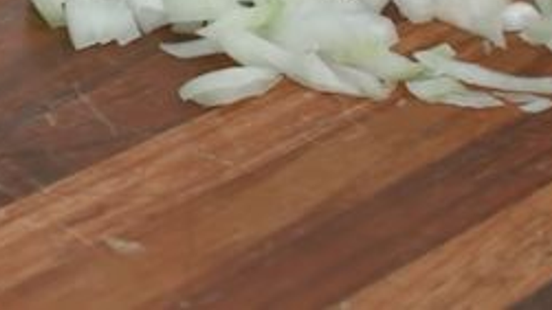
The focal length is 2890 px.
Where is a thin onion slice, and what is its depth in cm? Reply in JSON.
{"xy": [229, 86], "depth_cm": 61.6}
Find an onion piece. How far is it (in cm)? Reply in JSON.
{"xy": [494, 75], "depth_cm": 62.7}
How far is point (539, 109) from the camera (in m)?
0.618
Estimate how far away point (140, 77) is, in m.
0.623
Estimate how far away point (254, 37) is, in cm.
62.8
